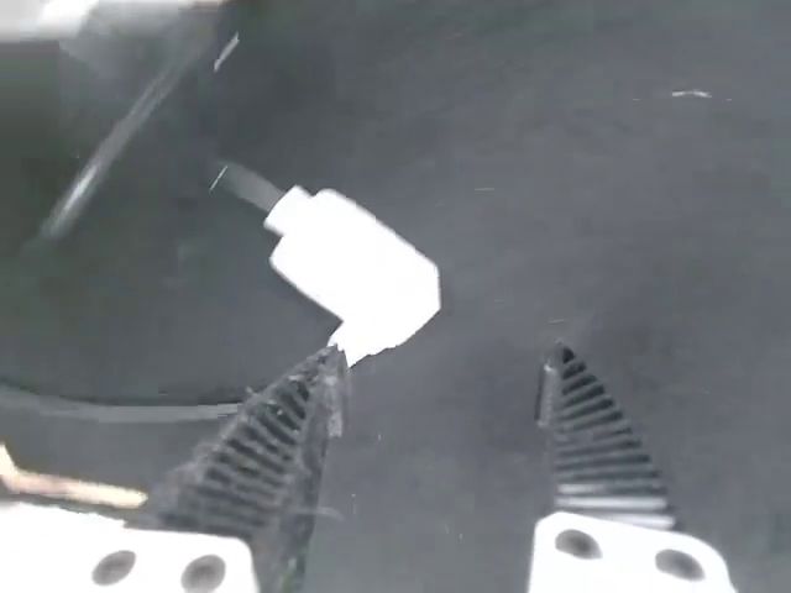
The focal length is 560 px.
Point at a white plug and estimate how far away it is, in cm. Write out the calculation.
Location: (360, 273)
Edges: (285, 195), (411, 336)
Size in the image = sqrt((411 - 285)^2 + (336 - 195)^2) = 189 px
True size: about 6.6 cm
Depth = focal length * true size / size in the image = 560 * 6.6 / 189 = 19.6 cm
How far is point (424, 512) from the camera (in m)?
0.234
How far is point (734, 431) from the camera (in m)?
0.230
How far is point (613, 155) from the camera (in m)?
0.184
